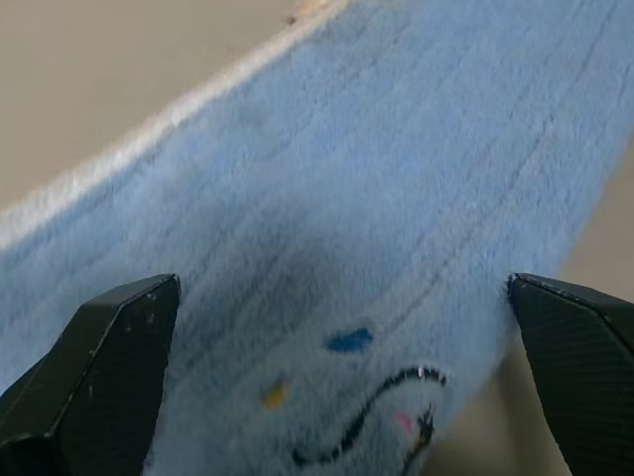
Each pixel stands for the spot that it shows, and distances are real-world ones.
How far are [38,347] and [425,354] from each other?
0.074m

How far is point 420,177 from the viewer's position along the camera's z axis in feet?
0.397

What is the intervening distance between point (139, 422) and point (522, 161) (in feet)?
0.351

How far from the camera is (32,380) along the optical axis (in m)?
0.061

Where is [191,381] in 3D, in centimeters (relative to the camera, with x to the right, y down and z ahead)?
(-2.4, 2.8, 9.2)

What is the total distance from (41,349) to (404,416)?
6.9 cm

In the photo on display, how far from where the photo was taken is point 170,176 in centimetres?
11.8

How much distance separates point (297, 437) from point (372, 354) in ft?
0.071

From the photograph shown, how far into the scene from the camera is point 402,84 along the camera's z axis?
0.138m

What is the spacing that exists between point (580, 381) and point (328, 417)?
4.2cm

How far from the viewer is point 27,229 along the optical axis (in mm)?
107

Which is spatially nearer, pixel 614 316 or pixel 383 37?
pixel 614 316

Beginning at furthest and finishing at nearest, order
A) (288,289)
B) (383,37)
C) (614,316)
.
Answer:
1. (383,37)
2. (288,289)
3. (614,316)

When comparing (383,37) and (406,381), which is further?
(383,37)

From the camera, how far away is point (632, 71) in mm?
136

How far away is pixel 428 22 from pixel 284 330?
10.8cm

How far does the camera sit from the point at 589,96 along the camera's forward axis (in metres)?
0.129

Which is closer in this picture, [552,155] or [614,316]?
[614,316]

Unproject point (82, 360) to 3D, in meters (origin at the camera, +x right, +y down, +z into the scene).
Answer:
(-0.032, 0.017, 0.064)

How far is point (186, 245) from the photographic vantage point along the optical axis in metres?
0.107

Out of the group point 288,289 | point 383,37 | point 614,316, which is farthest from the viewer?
point 383,37

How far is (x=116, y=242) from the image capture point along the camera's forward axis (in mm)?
106

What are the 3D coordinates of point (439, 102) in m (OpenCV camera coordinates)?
(0.033, -0.037, 0.135)
